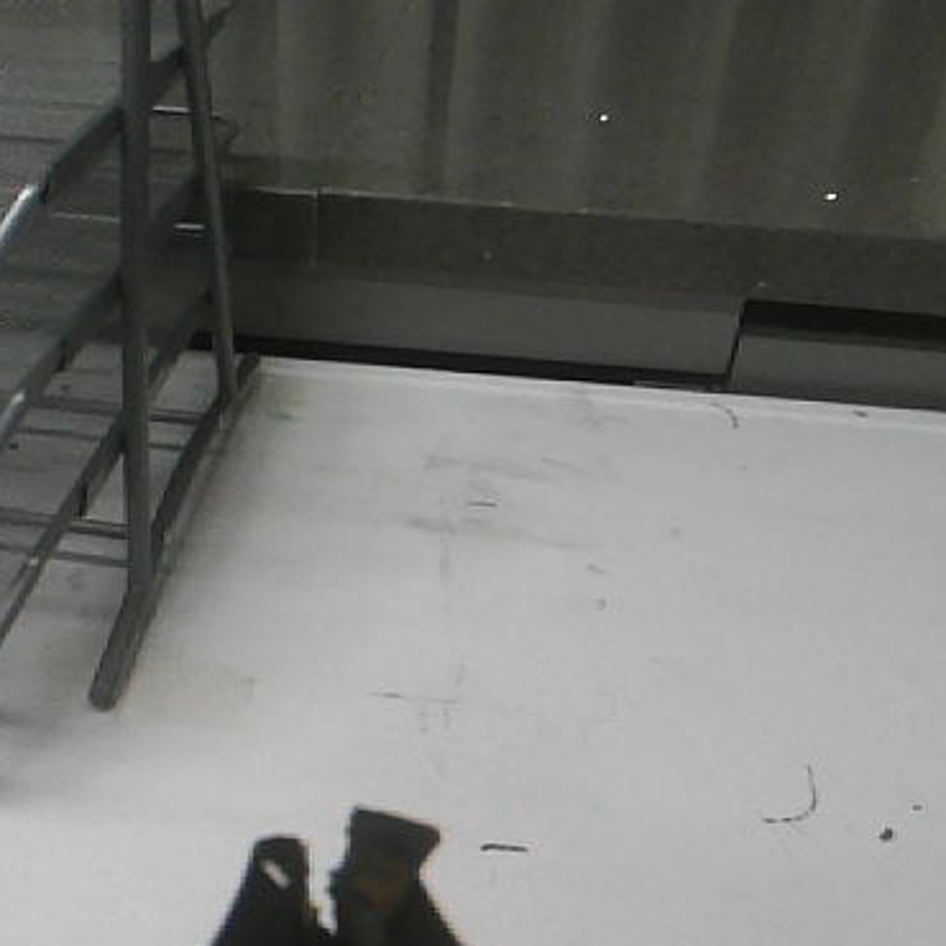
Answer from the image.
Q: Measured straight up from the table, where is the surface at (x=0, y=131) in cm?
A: 15.8
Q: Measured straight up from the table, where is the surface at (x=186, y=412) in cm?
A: 1.9
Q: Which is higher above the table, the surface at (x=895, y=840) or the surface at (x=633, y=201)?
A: surface at (x=633, y=201)
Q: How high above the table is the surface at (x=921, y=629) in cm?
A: 0.0
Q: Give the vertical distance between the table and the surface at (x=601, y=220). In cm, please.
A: 9.4
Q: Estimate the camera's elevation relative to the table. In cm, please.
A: 31.6
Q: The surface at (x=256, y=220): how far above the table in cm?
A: 8.2
